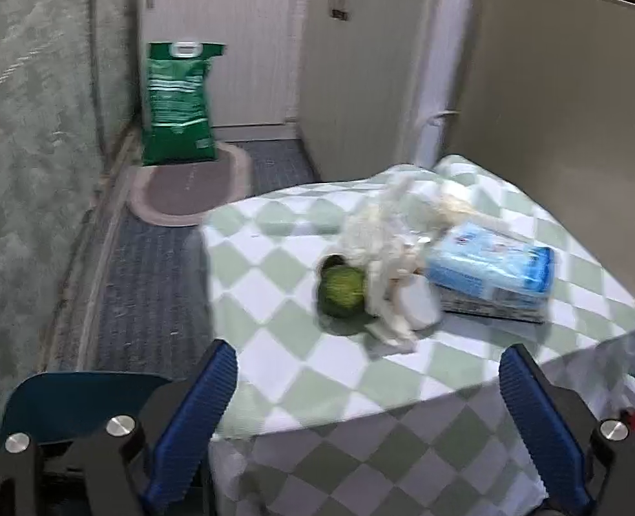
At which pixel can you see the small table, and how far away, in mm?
[304,362], 192 mm

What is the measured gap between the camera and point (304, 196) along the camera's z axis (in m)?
0.31

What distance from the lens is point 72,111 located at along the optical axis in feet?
2.17

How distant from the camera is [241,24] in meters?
1.17

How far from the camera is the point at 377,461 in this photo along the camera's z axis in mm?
179

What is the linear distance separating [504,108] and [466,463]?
17.40 inches

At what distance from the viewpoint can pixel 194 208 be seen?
1.08 m

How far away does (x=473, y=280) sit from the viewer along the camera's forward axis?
0.660ft

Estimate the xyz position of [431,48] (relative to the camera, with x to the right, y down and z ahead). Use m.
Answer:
(0.166, -0.318, 0.523)

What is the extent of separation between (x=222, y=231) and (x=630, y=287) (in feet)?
1.22

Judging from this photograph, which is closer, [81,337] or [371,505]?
[371,505]

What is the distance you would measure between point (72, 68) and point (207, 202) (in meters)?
0.56

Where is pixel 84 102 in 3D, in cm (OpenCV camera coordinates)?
(-53.3, -33.4, 72.8)

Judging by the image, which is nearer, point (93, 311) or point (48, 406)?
point (48, 406)

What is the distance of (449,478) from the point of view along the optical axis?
188 mm

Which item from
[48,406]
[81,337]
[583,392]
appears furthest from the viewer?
[81,337]

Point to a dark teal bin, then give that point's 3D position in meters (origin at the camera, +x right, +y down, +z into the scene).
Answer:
(72, 394), at (-0.265, 0.145, 0.346)

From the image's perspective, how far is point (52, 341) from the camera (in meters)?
0.54

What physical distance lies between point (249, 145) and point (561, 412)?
4.826 ft
